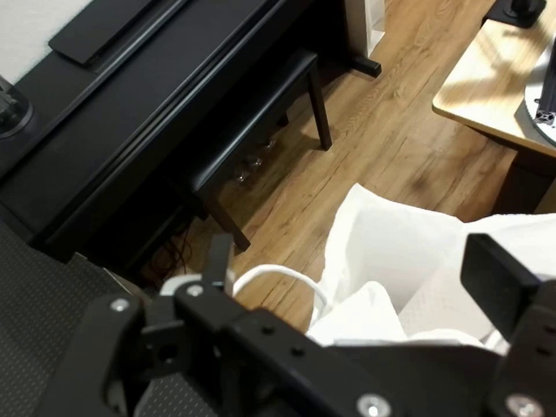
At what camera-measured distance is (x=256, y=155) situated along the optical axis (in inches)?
69.51

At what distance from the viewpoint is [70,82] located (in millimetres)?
1096

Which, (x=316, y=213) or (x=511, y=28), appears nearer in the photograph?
(x=511, y=28)

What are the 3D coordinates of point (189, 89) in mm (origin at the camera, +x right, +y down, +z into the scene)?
(-223, -298, 1062)

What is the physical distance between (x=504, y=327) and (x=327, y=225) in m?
1.45

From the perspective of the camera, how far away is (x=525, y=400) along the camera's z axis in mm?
70

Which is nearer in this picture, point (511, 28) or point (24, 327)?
point (511, 28)

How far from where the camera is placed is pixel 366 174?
1.64 m

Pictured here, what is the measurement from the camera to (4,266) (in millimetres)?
1812

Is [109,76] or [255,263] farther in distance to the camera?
[255,263]

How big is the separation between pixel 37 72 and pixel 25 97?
0.10m

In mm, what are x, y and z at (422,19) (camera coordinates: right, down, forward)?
(646, -845, 1916)

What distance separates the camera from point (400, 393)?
8.3cm

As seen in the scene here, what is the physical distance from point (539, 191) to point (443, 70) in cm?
102.4

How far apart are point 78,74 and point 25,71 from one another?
7.05 inches

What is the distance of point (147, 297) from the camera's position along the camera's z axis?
157.6cm

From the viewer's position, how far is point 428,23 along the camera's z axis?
190.3 centimetres
